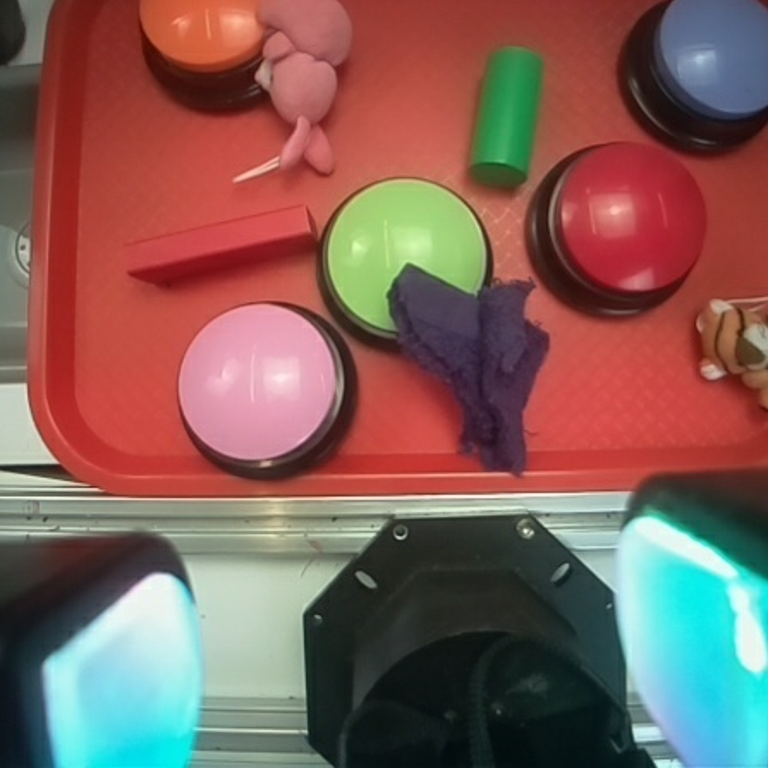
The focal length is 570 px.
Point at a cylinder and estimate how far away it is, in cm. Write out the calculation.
Location: (507, 114)
Opposite edges: (496, 184), (519, 47)
Apparent size = sqrt((519 - 496)**2 + (184 - 47)**2) = 139 px
True size ~ 6.7 cm
Distance from the camera = focal length * true size / apparent size = 570 * 6.7 / 139 = 27.5 cm
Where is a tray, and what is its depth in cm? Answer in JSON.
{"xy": [79, 287], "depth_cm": 29.0}
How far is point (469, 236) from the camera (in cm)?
26.4
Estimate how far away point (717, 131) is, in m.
0.28
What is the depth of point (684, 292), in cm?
29.6
